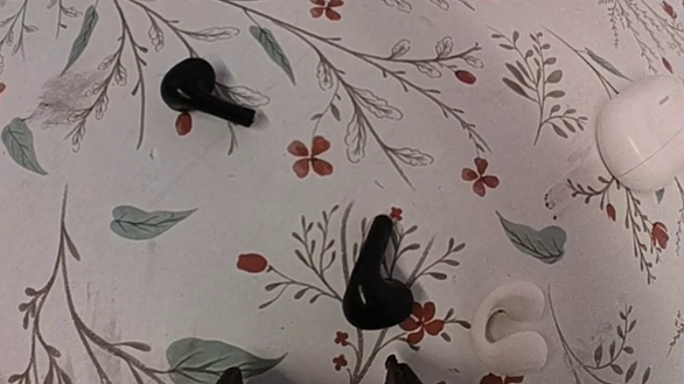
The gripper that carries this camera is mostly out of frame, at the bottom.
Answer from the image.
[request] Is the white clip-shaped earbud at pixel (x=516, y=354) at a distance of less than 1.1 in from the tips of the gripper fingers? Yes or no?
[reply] no
